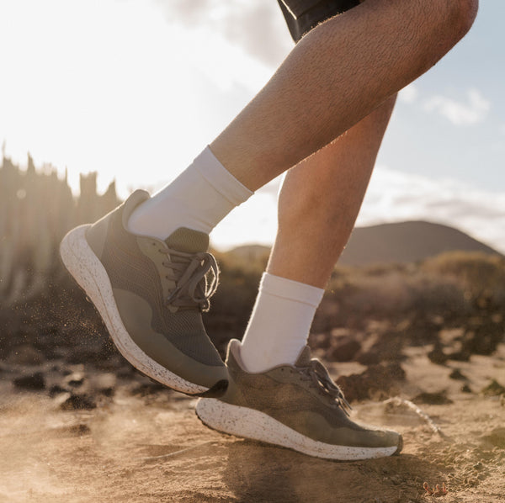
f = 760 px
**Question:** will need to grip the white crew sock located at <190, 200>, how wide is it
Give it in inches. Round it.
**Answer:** Probably around 3 in.

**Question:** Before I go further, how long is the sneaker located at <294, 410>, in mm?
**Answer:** 307 mm end to end.

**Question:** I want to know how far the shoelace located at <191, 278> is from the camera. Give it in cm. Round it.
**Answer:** The camera is 104 cm from the shoelace located at <191, 278>.

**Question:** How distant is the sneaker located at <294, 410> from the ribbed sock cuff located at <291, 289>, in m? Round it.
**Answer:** That's roughly 0.18 m.

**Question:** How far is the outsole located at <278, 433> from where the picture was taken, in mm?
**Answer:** Its depth is about 1141 mm.

